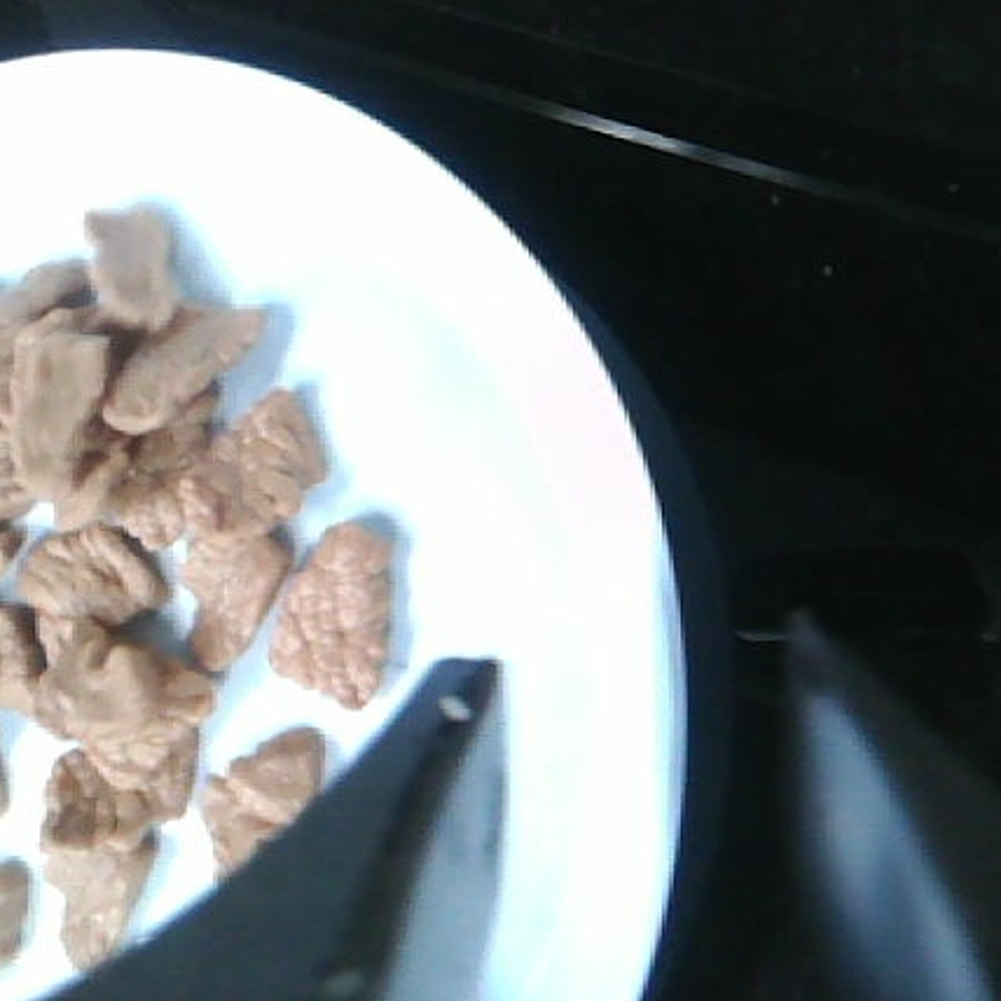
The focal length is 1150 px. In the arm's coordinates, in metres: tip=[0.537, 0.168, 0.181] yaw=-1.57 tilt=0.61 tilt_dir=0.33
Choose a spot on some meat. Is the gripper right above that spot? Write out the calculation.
Meat: pixel (87, 567)
Going straight down, the gripper lands at: (679, 727)
Offset right in the image ≈ -0.095 m
Offset up in the image ≈ 0.023 m
Image right, in the arm's axes = (cos(yaw), sin(yaw)) = (cos(-1.57), sin(-1.57)) = (0.001, -1.000)
Image up, in the arm's axes = (-sin(yaw), cos(yaw)) = (1.000, 0.001)
Move = offset right × image right + offset up × image up = -0.095 × (0.001, -1.000) + 0.023 × (1.000, 0.001) = (0.023, 0.095) m
New position = tip + move = (0.537, 0.168) + (0.023, 0.095) = (0.560, 0.263) m
Distance to move = √(0.023² + 0.095²) = 0.098 m
Lined up (within 0.02 m)? 0.098 ≥ 0.02, so no
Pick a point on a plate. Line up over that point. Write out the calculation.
Plate: pixel (555, 447)
Going straight down, the gripper lands at: (679, 727)
Offset right in the image ≈ -0.014 m
Offset up in the image ≈ 0.033 m
Image right, in the arm's axes = (cos(yaw), sin(yaw)) = (cos(-1.57), sin(-1.57)) = (0.001, -1.000)
Image up, in the arm's axes = (-sin(yaw), cos(yaw)) = (1.000, 0.001)
Move = offset right × image right + offset up × image up = -0.014 × (0.001, -1.000) + 0.033 × (1.000, 0.001) = (0.033, 0.014) m
New position = tip + move = (0.537, 0.168) + (0.033, 0.014) = (0.570, 0.182) m
Distance to move = √(0.033² + 0.014²) = 0.036 m
Lined up already (within 0.02 m)? 0.036 ≥ 0.02, so no
